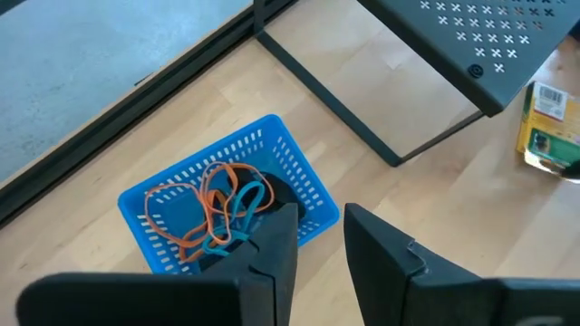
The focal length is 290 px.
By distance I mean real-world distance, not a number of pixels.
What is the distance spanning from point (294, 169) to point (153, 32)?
129.5 cm

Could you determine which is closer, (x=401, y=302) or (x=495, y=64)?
(x=401, y=302)

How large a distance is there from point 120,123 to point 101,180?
6.1cm

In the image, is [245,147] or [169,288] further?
[245,147]

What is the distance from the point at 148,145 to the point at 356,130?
22.7 cm

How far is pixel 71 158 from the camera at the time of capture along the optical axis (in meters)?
0.283

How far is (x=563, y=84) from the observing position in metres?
0.381

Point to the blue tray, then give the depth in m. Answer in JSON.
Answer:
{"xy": [230, 213], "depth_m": 0.269}

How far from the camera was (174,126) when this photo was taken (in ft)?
1.033

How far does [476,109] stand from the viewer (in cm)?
35.8

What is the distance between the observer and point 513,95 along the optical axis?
18.5cm

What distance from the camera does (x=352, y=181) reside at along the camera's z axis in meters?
0.320

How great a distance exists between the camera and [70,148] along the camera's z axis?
281 mm

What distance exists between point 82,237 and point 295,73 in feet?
0.916

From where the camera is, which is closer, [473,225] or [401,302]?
[401,302]

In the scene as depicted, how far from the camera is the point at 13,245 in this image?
0.891 feet

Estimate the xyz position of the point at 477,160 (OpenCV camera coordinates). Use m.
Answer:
(0.216, -0.006, 0.341)

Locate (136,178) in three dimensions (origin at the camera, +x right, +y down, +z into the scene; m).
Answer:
(-0.160, 0.013, 0.298)
